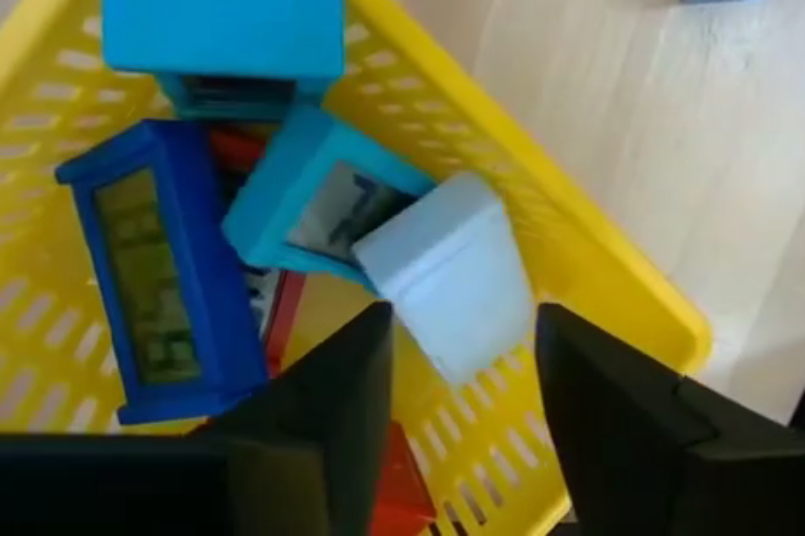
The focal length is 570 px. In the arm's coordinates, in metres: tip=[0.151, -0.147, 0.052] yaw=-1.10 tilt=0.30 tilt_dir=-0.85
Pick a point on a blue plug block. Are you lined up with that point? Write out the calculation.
Blue plug block: pixel (224, 28)
Spot straight below the gripper: (381, 231)
Error right in the image ~ -0.039 m
Error up in the image ~ 0.054 m
Image right, in the arm's axes = (cos(yaw), sin(yaw)) = (cos(-1.10), sin(-1.10)) = (0.454, -0.891)
Image up, in the arm's axes = (-sin(yaw), cos(yaw)) = (0.891, 0.454)
Move = error right * image right + error up * image up = -0.039 * (0.454, -0.891) + 0.054 * (0.891, 0.454) = (0.030, 0.059) m
New position = tip + move = (0.151, -0.147) + (0.030, 0.059) = (0.181, -0.088) m
Length of the move = sqrt(0.030**2 + 0.059**2) = 0.066 m
Lined up (within 0.02 m)? 0.066 >= 0.02, so no
